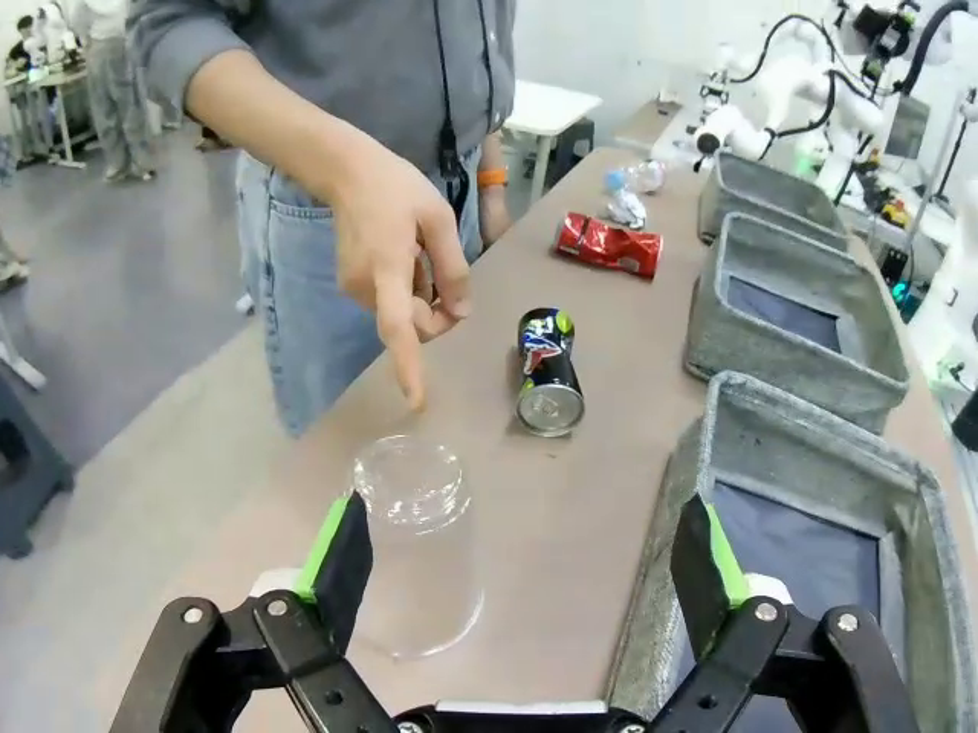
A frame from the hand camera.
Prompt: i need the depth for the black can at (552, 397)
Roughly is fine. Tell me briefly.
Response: 401 millimetres from the camera.

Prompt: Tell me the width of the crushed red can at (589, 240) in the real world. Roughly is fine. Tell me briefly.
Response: 49 millimetres

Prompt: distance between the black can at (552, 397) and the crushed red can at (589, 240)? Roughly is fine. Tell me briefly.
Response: approx 297 millimetres

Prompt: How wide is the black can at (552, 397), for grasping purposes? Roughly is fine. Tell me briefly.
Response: 40 millimetres

